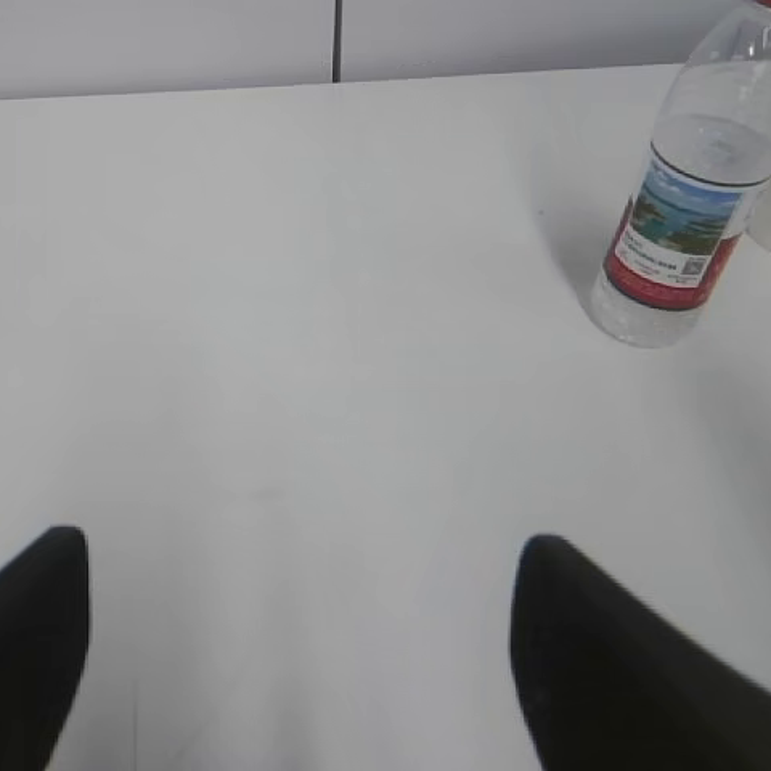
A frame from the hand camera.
Which horizontal and vertical shift centers the end effector on the bottle located at (728, 119)? (Unit: centimeters) Positive means right and down. Answer: (20.0, -4.4)
How far is the bottle located at (728, 119) beyond where the jaws currently end, along the gripper axis? (Unit: centimeters) Answer: 29.0
